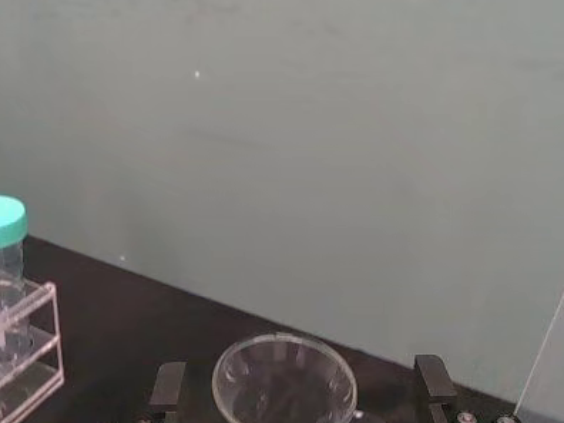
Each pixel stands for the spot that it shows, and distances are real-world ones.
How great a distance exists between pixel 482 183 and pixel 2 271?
0.567 metres

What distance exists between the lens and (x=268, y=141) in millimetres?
783

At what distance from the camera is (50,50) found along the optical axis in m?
0.853

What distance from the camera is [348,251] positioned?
81.8 cm

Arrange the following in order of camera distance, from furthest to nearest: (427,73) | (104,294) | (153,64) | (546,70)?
(153,64)
(427,73)
(546,70)
(104,294)

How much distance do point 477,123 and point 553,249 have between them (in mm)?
189

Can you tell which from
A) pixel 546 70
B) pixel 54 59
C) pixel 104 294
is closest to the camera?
pixel 104 294

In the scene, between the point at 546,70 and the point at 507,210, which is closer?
the point at 546,70

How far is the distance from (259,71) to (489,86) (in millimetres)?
290

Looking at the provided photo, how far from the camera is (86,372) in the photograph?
367 mm

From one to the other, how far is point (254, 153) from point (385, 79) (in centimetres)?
21.9

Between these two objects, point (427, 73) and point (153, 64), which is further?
point (153, 64)

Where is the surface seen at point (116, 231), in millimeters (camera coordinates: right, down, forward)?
(-289, 34, 976)

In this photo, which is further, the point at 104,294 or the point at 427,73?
the point at 427,73

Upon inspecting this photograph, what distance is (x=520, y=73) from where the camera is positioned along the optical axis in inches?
24.35

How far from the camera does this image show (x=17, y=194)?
1029mm

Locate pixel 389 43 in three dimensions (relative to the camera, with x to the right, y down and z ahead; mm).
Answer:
(128, -201, 660)

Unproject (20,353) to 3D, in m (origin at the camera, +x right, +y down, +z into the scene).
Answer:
(-0.149, 0.081, 0.321)

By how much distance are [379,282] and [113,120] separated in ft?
1.565

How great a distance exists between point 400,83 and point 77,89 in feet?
1.654

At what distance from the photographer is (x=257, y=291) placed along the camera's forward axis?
0.917m

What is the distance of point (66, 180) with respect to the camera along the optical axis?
96.4 centimetres

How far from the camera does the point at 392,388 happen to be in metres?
0.383
